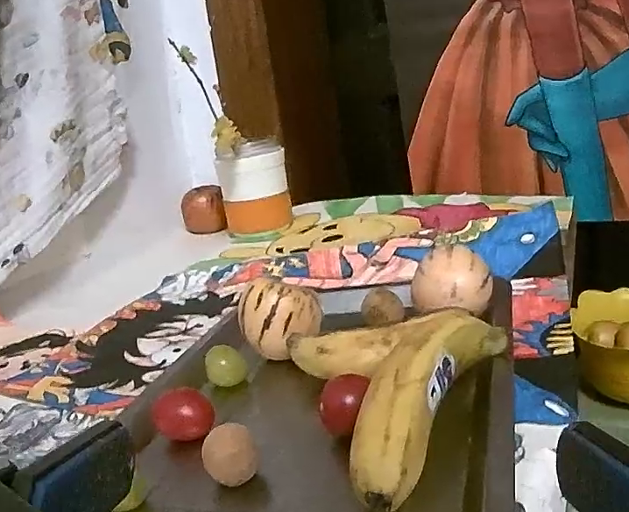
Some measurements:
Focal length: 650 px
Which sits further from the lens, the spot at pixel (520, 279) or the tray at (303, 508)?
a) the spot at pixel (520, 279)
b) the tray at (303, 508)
a
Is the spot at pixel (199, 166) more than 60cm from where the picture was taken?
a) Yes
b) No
a
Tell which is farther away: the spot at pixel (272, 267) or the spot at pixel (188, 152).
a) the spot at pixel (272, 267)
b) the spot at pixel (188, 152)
b
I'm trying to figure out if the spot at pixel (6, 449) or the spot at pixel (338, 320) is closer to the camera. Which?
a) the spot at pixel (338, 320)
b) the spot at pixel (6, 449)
b
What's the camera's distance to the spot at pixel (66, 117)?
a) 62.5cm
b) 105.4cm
a
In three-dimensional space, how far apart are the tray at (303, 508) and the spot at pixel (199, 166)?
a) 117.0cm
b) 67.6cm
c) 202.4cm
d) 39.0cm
b
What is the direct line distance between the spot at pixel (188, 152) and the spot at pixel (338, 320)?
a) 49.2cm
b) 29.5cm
a
